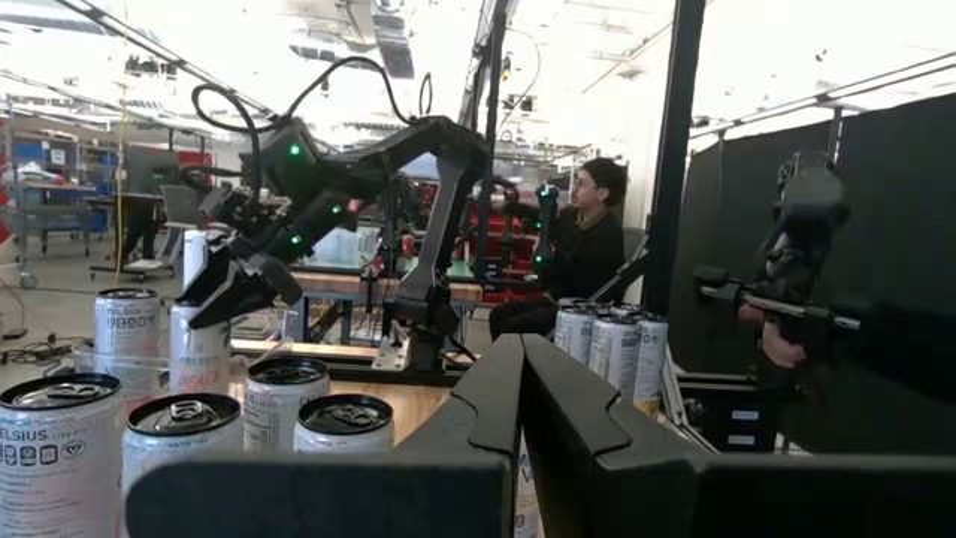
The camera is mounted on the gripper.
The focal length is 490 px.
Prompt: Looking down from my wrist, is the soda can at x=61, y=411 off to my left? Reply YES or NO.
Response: YES

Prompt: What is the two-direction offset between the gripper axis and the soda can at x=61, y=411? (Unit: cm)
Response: 24.2 cm to the left, 10.6 cm down

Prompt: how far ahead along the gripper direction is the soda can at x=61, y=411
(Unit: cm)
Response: 12.4 cm

